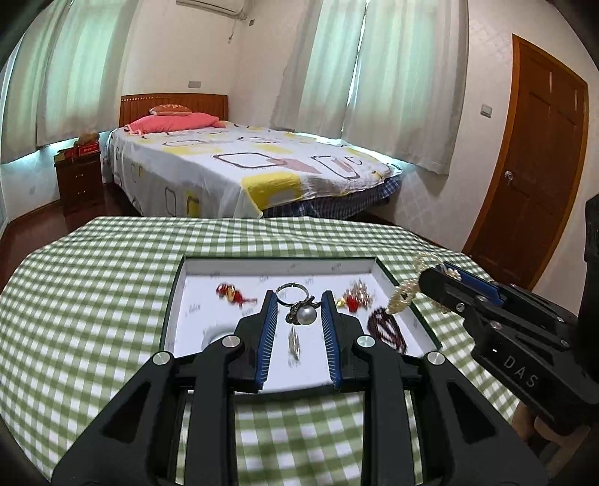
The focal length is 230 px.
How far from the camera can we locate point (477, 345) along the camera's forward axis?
7.4cm

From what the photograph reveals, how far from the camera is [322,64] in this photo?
5.035ft

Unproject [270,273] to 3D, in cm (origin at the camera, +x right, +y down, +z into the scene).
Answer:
(-4.6, 5.1, 36.1)

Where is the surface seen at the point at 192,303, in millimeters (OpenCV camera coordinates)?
(-146, 84, 283)

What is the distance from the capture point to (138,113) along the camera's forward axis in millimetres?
1580

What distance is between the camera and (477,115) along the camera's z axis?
3.552ft

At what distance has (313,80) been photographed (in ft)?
5.350

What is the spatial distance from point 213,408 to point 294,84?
2.260 m

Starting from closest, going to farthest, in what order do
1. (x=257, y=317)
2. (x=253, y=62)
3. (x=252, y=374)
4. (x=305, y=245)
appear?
(x=252, y=374) → (x=257, y=317) → (x=305, y=245) → (x=253, y=62)

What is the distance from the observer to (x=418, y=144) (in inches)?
55.09

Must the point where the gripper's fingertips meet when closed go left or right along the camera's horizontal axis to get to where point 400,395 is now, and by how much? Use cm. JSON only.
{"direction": "right", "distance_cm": 3.0}

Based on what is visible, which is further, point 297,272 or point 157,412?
point 297,272

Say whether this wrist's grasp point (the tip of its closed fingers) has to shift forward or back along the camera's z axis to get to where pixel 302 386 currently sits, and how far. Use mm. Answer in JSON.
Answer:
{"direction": "forward", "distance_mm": 48}

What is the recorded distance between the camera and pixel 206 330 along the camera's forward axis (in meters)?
0.252

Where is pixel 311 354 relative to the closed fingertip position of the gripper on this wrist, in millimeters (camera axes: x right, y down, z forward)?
(14, 100, 120)

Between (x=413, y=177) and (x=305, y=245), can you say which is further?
(x=413, y=177)

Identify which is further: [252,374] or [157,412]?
[252,374]

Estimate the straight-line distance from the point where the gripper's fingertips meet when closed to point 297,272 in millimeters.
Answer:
244

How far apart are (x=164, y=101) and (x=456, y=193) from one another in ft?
9.232

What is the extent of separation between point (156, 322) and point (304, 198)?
1.886 feet

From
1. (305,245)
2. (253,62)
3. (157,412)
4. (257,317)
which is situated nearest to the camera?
(157,412)

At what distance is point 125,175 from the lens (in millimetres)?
1153

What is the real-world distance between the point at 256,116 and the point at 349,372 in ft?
8.702

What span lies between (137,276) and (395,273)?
468 millimetres

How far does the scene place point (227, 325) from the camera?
10.40 inches

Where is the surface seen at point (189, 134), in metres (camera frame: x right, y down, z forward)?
(-0.761, -0.741, 1.349)

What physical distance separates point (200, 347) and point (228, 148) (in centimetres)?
89.5
